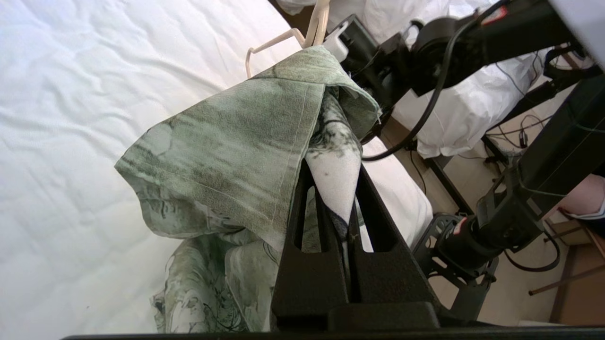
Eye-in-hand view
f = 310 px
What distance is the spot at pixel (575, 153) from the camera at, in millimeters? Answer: 382 millimeters, roughly.
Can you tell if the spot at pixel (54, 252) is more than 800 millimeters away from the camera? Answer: Nope.
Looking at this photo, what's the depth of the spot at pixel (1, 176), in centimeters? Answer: Roughly 40.2 centimeters from the viewpoint.
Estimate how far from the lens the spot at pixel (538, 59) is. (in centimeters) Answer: About 125.4 centimeters from the camera.
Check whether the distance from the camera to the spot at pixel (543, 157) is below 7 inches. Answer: Nope.
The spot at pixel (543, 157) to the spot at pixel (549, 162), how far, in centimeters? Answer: They're about 1.0 centimeters apart.
